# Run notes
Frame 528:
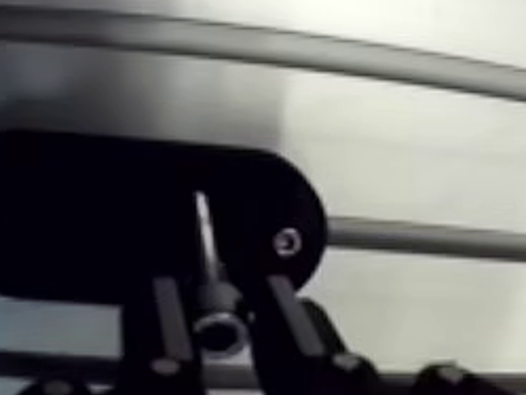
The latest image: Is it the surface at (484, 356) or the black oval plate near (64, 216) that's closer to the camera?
The black oval plate near (64, 216)

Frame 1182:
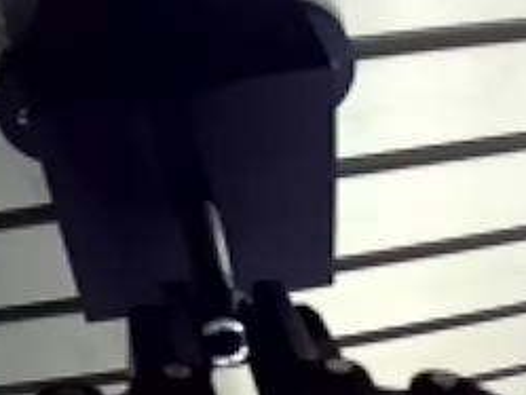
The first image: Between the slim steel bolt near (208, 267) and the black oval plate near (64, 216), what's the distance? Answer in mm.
Around 42 millimetres

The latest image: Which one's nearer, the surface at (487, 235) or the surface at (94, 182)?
The surface at (94, 182)

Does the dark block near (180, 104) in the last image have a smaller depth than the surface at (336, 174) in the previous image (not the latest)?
Yes

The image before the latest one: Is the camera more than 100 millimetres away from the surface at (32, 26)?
Yes

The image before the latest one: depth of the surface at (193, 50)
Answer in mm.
Around 211 millimetres

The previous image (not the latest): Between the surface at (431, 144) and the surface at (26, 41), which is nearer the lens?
The surface at (26, 41)

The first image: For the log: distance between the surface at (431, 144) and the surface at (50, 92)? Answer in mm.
Around 108 millimetres

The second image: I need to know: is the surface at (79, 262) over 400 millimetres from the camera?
No

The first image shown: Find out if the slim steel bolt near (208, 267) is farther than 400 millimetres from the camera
No

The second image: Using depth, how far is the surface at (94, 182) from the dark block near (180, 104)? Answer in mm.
Around 31 millimetres

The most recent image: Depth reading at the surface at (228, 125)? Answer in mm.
Around 198 millimetres

